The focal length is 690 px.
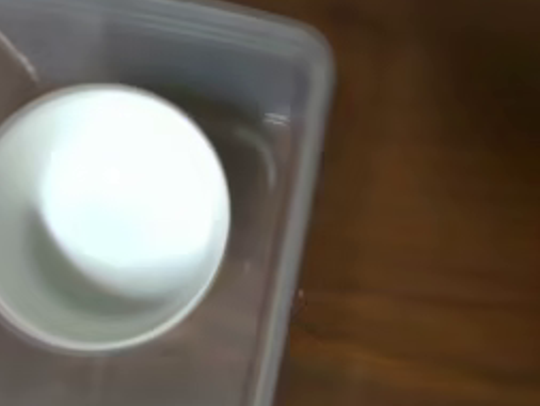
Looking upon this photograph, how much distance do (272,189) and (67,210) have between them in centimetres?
10.8

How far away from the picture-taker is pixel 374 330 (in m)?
0.359

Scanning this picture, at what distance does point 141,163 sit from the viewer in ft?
1.071

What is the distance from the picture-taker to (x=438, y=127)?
14.90 inches

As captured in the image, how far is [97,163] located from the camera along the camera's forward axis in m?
0.327

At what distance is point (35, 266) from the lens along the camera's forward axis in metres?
0.322

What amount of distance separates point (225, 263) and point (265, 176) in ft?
0.169

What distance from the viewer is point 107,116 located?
0.316 metres

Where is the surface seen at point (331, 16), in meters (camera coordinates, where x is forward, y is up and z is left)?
(0.390, 0.105, -0.034)

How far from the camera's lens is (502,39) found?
1.270 ft

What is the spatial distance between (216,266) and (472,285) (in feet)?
0.472

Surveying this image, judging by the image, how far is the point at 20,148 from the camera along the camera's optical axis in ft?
1.013

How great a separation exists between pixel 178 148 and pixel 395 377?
16.0 centimetres

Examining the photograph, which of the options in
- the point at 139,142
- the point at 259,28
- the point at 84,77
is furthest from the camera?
the point at 84,77

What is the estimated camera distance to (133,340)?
11.62 inches

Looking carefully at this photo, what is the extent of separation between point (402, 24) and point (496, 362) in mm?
188

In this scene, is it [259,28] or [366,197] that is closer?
[259,28]

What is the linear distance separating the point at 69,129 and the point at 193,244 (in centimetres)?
7.8

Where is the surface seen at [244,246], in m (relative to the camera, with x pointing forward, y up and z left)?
(0.367, -0.023, 0.014)

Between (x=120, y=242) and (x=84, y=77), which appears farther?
(x=84, y=77)

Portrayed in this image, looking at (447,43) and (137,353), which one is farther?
(447,43)

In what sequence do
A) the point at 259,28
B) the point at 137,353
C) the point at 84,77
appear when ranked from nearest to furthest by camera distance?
the point at 259,28, the point at 137,353, the point at 84,77

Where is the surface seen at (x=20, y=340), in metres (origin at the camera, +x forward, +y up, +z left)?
(0.358, -0.072, 0.130)
